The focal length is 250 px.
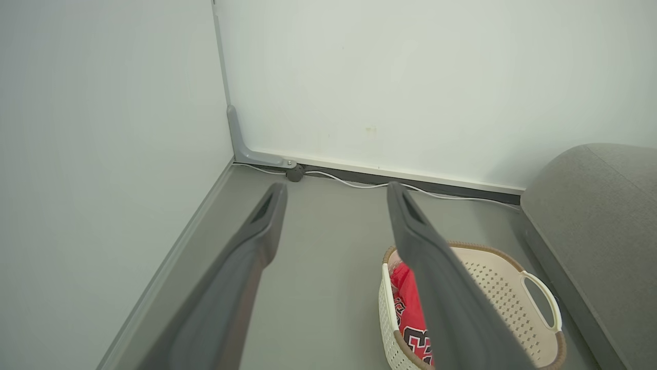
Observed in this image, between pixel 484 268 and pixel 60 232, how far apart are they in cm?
66.3

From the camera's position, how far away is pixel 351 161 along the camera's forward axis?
756mm

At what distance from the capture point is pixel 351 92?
24.63 inches

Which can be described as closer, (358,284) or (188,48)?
(188,48)

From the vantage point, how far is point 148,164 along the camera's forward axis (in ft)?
1.28

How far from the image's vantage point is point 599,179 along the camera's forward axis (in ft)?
1.51

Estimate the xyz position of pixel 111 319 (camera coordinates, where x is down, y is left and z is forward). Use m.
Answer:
(0.203, 0.310, 0.344)

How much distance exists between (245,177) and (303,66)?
14.04 inches

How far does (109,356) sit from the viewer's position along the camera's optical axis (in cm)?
34.3

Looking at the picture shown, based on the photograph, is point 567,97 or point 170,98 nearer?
point 170,98

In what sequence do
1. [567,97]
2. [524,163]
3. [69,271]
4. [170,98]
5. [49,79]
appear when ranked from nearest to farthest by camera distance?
[49,79] < [69,271] < [170,98] < [567,97] < [524,163]

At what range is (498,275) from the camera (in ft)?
1.57

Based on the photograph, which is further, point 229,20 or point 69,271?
point 229,20

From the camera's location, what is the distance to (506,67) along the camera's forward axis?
0.55m

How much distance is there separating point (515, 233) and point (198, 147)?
845 mm

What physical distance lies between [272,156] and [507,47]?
2.080 feet

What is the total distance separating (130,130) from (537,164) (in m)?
0.95

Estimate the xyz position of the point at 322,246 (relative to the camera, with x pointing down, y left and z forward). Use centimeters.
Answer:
(16.2, 1.1, 59.2)

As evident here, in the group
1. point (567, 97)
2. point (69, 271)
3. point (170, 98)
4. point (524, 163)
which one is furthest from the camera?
point (524, 163)

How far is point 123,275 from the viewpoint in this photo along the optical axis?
36.3cm

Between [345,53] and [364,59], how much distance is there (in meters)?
0.04

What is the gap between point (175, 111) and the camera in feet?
1.44

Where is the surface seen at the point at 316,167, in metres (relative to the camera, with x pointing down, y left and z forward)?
(-0.033, 0.031, 0.771)
